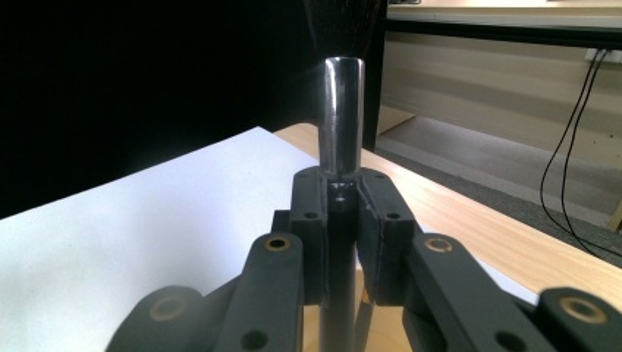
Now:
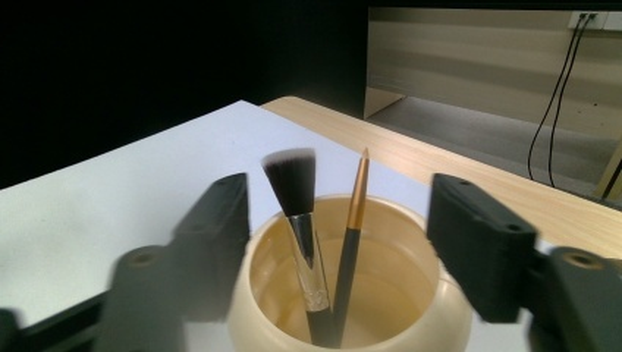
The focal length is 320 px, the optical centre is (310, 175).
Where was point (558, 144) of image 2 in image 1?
[572, 171]
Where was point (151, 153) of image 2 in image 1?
[171, 179]
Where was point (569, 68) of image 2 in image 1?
[585, 98]
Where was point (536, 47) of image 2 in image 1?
[551, 76]
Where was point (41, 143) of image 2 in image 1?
[67, 159]
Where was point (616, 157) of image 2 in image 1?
out of view
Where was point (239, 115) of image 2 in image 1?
[256, 142]
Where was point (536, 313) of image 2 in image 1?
on the gripper
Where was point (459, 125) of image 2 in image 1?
[472, 147]
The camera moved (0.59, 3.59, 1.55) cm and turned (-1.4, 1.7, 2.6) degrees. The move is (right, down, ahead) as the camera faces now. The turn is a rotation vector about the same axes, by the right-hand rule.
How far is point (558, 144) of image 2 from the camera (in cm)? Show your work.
Match in image 1: (572, 171)
Lens distortion: small
Corrected for the turn = (572, 171) rotated by (1.4, -1.7, -2.6) degrees = (556, 152)
Parallax in y = 152 - 144 = 8 px, too small to triangulate
Estimated depth ≈ 141.4 cm
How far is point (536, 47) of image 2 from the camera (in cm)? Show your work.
Match in image 1: (551, 76)
Lens distortion: small
Corrected for the turn = (551, 76) rotated by (1.4, -1.7, -2.6) degrees = (534, 59)
Parallax in y = 59 - 47 = 12 px
Pixels from centre = 59 - 175 = -116 px
Depth = (focal length × move down - pixels from centre × move ahead) / parallax = (320 × 3.59 - (-116) × 1.55) / 12 = (1148.8 - (-179.8)) / 12 = 1328.6 / 12 = 110.7 cm
